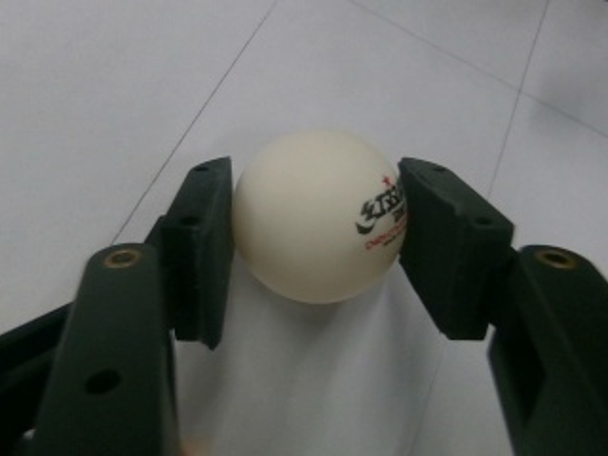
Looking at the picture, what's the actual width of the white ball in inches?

1.3

